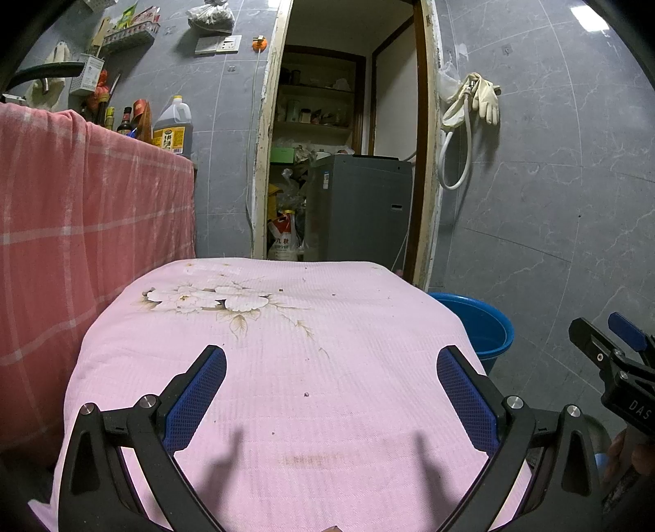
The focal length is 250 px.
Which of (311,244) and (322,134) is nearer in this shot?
(311,244)

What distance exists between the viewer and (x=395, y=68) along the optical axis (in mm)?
1344

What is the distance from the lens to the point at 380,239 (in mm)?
1386

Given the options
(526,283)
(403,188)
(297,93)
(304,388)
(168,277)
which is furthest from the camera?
(297,93)

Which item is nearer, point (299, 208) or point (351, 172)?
point (351, 172)

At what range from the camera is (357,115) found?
1875mm

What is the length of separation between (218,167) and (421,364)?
2.730 ft

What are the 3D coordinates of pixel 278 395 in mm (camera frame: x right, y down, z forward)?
(-34, 80, 152)

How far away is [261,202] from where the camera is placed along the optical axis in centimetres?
82.8

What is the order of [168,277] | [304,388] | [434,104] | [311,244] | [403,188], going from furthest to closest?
[311,244], [403,188], [434,104], [168,277], [304,388]

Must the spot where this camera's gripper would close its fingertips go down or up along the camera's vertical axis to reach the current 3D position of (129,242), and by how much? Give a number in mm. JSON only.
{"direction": "up", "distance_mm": 92}

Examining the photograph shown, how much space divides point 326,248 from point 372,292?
1010mm

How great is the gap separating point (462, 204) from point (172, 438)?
1.163m

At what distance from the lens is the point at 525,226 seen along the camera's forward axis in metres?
0.653

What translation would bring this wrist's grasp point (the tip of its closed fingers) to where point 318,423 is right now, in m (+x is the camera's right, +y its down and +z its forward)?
(-0.006, 0.055, 0.003)

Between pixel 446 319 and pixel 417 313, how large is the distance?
0.125 ft

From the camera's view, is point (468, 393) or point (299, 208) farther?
point (299, 208)

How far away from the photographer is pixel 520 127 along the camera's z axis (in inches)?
22.67

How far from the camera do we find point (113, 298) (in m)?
0.281

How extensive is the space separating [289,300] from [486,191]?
0.924 meters

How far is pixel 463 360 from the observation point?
91 mm

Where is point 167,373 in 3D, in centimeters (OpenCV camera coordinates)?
(-12.6, 7.6, 15.5)

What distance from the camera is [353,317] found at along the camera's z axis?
267 mm

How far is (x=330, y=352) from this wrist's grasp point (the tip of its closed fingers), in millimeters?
80

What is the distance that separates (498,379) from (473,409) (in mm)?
972

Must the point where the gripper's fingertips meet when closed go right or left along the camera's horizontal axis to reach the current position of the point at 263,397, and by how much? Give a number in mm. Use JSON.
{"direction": "left", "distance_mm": 43}

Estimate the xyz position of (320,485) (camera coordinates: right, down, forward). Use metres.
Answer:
(-0.004, 0.107, 0.095)
